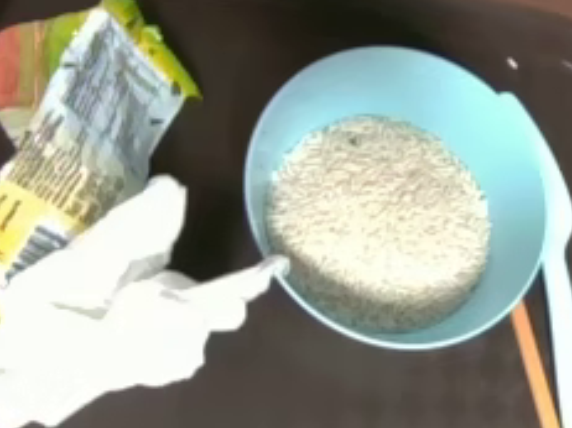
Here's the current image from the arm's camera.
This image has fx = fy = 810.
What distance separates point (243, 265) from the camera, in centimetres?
33.9

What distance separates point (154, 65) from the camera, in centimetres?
33.1

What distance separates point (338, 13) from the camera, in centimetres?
37.7

